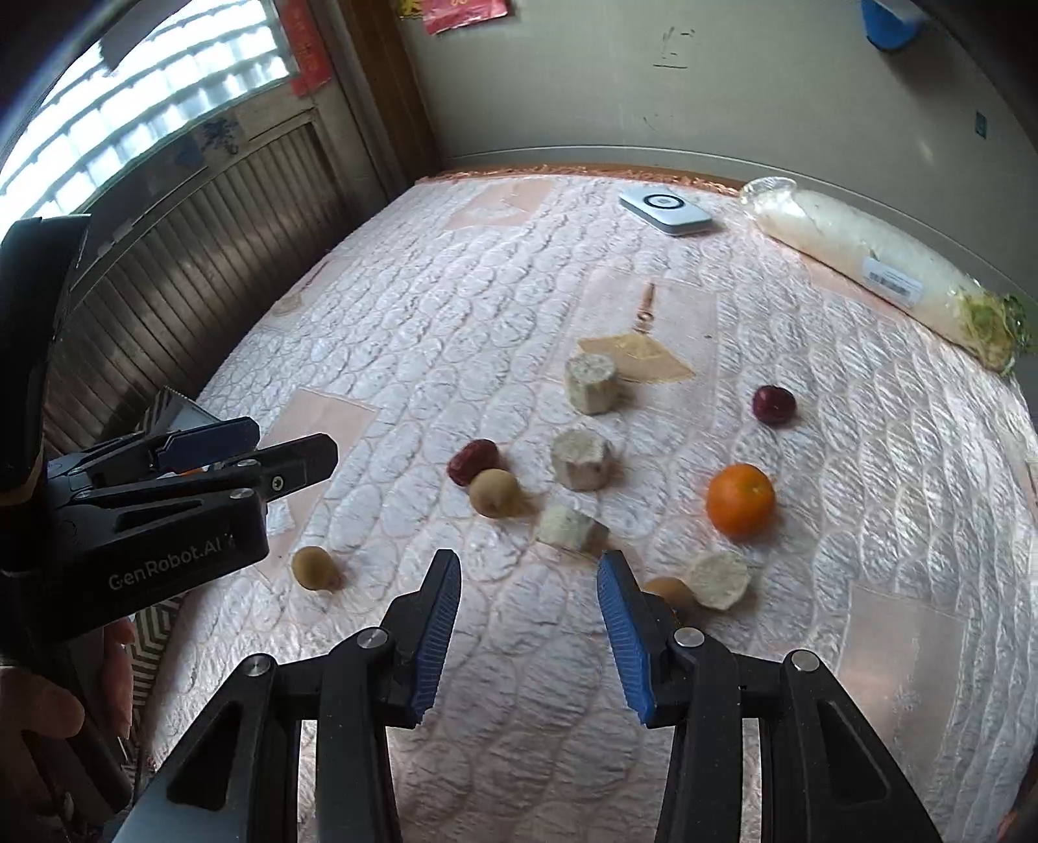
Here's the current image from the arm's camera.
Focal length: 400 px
Prompt: Toward the orange seen at <740, 496>: must the tan round fruit seen at <495, 496> shift left or right in the frame?
1) left
2) right
Response: 2) right

Prompt: Does the tan round fruit seen at <495, 496> measure more than 1 cm in width?
1) Yes
2) No
Response: 1) Yes

Prompt: To place the brown round fruit seen at <772, 402> at the tan round fruit seen at <495, 496>, which direction across the image would it travel, left or right?
1) left
2) right
Response: 1) left

